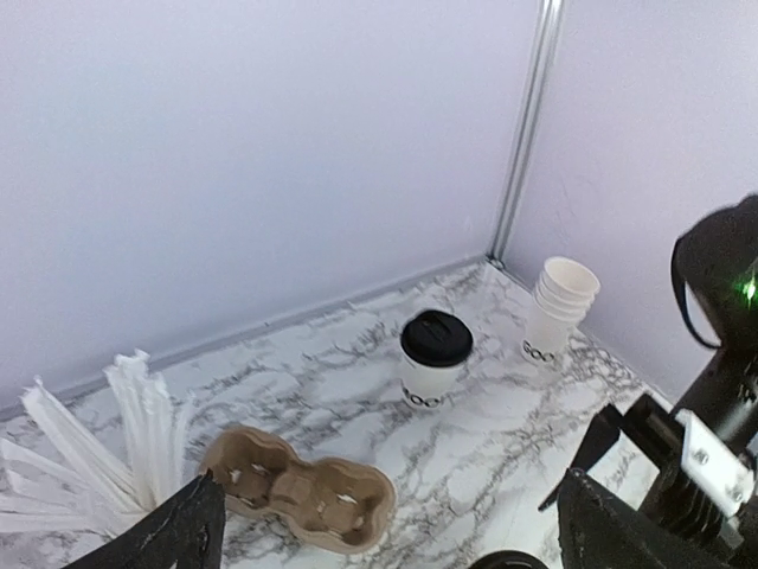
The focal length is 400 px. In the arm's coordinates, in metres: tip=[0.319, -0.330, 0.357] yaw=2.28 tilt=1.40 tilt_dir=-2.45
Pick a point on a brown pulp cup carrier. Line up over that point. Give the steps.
Brown pulp cup carrier: at (335, 503)
Spot straight below the gripper: below the picture
Gap right in the picture: about -0.030 m
Gap up in the picture: about 0.154 m
Picture right, in the arm's axes = (cos(yaw), sin(yaw)) = (cos(2.28), sin(2.28)) = (-0.651, 0.759)
Picture up, in the arm's axes = (-sin(yaw), cos(yaw)) = (-0.759, -0.651)
Move = gap right * picture right + gap up * picture up = -0.030 * (-0.651, 0.759) + 0.154 * (-0.759, -0.651) = (-0.097, -0.123) m
Goal = tip + move = (0.319, -0.330) + (-0.097, -0.123) = (0.222, -0.453) m
Distance to move = sqrt((-0.097)^2 + (-0.123)^2) = 0.157 m
Already lined up (within 0.02 m)? 0.157 >= 0.02, so no
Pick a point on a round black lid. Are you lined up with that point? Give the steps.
Round black lid: at (435, 340)
Spot straight below the gripper: below the picture
Gap right in the picture: about 0.076 m
Gap up in the picture: about 0.305 m
Picture right, in the arm's axes = (cos(yaw), sin(yaw)) = (cos(2.28), sin(2.28)) = (-0.651, 0.759)
Picture up, in the arm's axes = (-sin(yaw), cos(yaw)) = (-0.759, -0.651)
Move = gap right * picture right + gap up * picture up = 0.076 * (-0.651, 0.759) + 0.305 * (-0.759, -0.651) = (-0.281, -0.141) m
Goal = tip + move = (0.319, -0.330) + (-0.281, -0.141) = (0.038, -0.471) m
Distance to move = sqrt((-0.281)^2 + (-0.141)^2) = 0.314 m
Lined up (within 0.02 m)? 0.314 >= 0.02, so no
